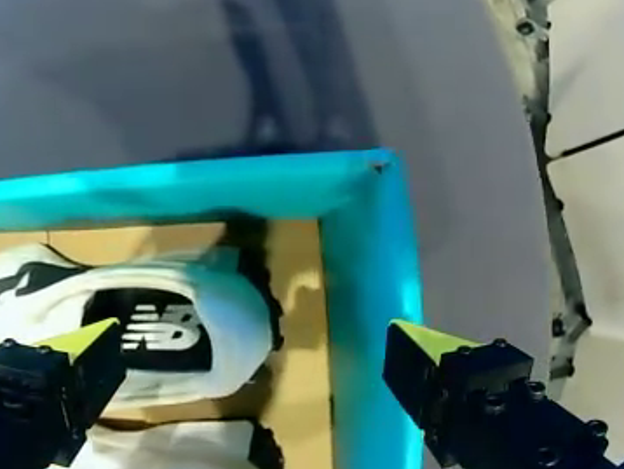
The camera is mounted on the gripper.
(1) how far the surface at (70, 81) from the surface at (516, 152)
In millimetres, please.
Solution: ~423 millimetres
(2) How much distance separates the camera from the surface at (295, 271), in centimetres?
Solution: ~26.8 centimetres
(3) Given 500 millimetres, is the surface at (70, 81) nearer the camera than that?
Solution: yep
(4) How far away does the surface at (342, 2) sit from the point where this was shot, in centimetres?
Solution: ~29.5 centimetres
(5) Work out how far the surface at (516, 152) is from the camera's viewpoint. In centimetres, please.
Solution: ~32.2 centimetres
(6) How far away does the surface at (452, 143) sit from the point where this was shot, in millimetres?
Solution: ~307 millimetres
